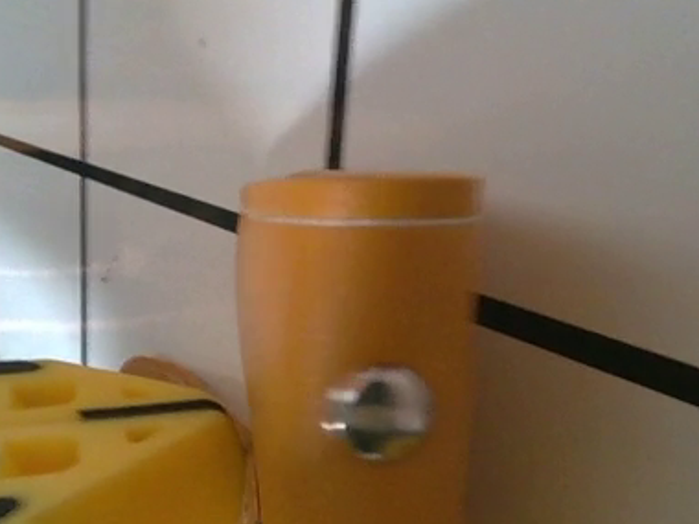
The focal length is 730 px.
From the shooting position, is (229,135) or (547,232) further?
(229,135)

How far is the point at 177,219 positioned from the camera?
152 mm

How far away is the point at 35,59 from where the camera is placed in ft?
0.68

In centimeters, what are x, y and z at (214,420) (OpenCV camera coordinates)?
(-2.1, 2.4, 10.9)

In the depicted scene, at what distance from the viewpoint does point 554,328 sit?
8.5 centimetres

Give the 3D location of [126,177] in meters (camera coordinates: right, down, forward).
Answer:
(-0.052, -0.020, 0.168)

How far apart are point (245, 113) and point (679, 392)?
0.09 metres

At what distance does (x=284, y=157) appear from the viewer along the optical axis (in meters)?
0.12

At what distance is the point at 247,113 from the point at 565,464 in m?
0.08

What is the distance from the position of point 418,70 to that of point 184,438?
6.1cm

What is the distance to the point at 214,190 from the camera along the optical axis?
0.14 meters

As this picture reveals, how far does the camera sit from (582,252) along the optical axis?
0.268ft

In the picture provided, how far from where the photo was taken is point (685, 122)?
0.07 meters

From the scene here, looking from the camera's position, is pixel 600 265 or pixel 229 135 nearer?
pixel 600 265

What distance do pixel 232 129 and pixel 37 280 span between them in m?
0.12

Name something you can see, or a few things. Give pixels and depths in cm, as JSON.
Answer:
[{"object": "snap strap", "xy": [357, 399], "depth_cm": 5.7}]

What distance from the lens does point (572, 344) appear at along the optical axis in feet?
0.28

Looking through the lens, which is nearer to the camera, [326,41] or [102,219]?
[326,41]
